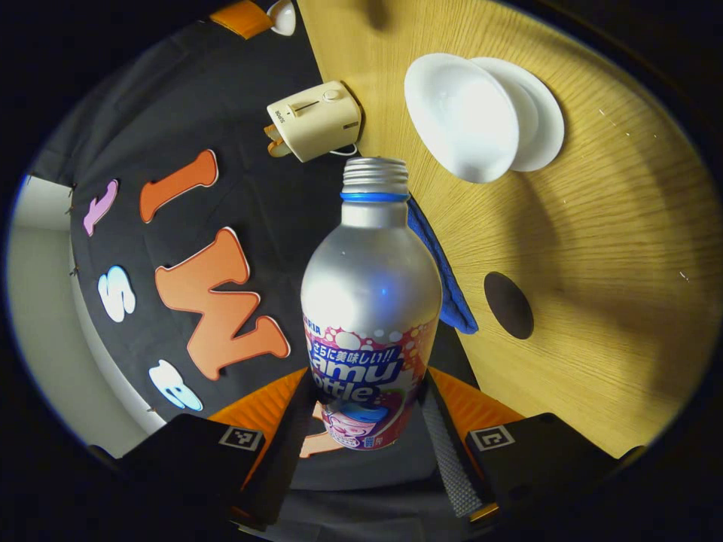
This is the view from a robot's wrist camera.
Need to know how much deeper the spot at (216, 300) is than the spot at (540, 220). 37.3 cm
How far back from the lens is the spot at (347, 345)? 8.4 cm
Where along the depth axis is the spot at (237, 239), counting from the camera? 52.6 cm
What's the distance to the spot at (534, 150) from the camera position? 8.9 cm
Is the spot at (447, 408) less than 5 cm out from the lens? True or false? False
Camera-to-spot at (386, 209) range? 8.5 cm
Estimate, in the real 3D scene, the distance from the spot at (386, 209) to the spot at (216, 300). 56.9 cm
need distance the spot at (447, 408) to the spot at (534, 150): 15.4 cm
